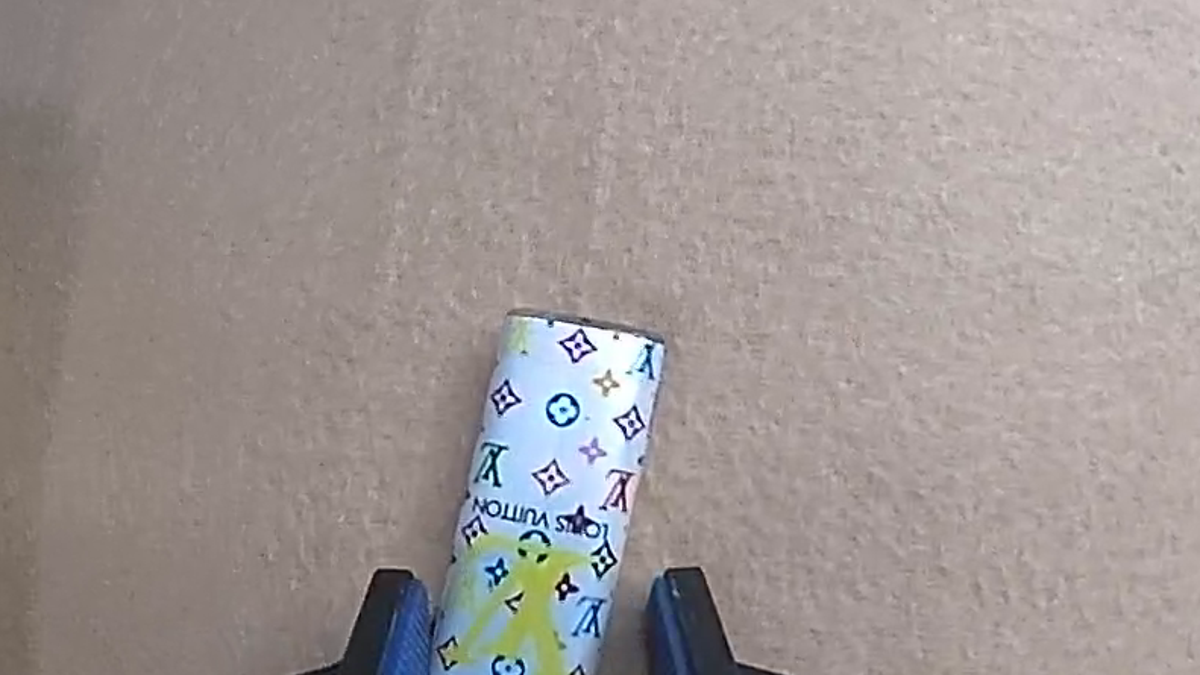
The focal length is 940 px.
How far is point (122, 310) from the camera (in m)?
0.16
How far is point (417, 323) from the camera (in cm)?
14.4
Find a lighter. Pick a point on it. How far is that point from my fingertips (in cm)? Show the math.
Where the fingertips would meet: at (544, 613), depth: about 12.9 cm
Lighter: at (539, 595), depth: about 11.6 cm
Forward = object depth - fingertip depth = 11.6 - 12.9 = -1.3 cm
Right of the fingertips: about -0.1 cm
Down from the fingertips: about -0.6 cm
Straight-line distance = sqrt(forward^2 + right^2 + down^2) = sqrt((-1.3)^2 + (-0.1)^2 + (-0.6)^2) = 1.4 cm
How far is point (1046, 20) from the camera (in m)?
0.12
